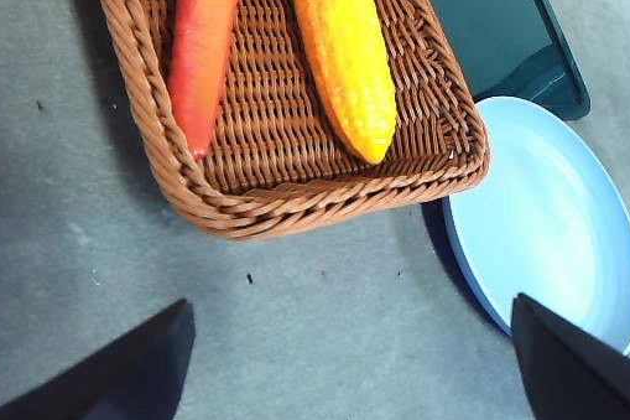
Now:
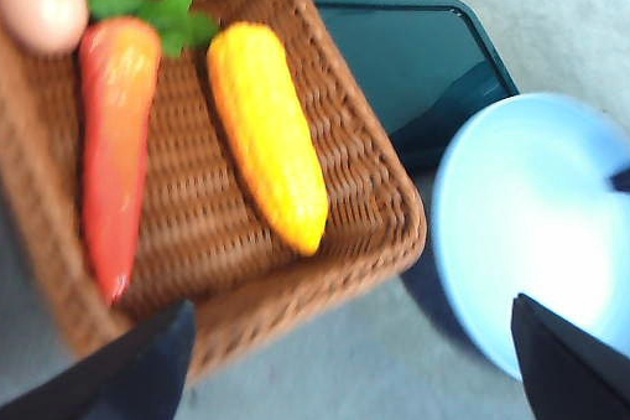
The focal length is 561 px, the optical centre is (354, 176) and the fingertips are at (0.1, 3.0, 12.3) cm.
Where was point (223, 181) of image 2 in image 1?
[295, 88]
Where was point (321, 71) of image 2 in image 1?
out of view
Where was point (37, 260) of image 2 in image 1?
[134, 96]
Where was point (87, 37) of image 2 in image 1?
out of view
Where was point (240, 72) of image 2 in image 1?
out of view
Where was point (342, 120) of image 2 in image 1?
[416, 47]
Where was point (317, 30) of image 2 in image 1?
out of view
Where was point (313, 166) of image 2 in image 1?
[387, 81]
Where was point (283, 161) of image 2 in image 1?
[359, 70]
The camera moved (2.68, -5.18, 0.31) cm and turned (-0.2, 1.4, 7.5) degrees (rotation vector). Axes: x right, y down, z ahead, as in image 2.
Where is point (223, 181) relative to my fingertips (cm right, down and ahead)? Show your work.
Match in image 1: (295, 88)
Lens distortion: small
With the camera's turn undone = (295, 88) rotated by (0.2, -1.4, -7.5) degrees = (270, 95)
Disparity in y = 95 - 181 = -86 px
Pixels from centre = 95 - 176 = -81 px
Depth = (focal length · move down - pixels from centre · move ahead) / disparity = (561 · (-5.18) - (-81) · 0.31) / (-86) = (-2905.98 - (-25.11)) / (-86) = -2880.87 / (-86) = 33.5 cm
Right of the camera = (x - centre x) · depth / focal length = (223 - 354) · 33.5 / 561 = -7.8 cm
Down from the camera = (y - centre y) · depth / focal length = (181 - 176) · 33.5 / 561 = 0.3 cm
From the fingertips = (right, down, depth) - fingertips = (-7.8, 0.3, 33.5) - (0.1, 3.0, 12.3) = (-7.9, -2.7, 21.2) cm
Would the fingertips close on that exact spot? no
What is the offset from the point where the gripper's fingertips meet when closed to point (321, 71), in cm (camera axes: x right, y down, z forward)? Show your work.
Match in image 1: out of view, so can't triangulate
Estimated depth ≈ 35.3 cm
Right of the camera = (x - centre x) · depth / focal length = (321 - 354) · 35.3 / 561 = -2.1 cm
Down from the camera = (y - centre y) · depth / focal length = (71 - 176) · 35.3 / 561 = -6.6 cm
From the fingertips = (right, down, depth) - fingertips = (-2.1, -6.6, 35.3) - (0.1, 3.0, 12.3) = (-2.2, -9.6, 23.0) cm
Would the fingertips close on that exact spot? no
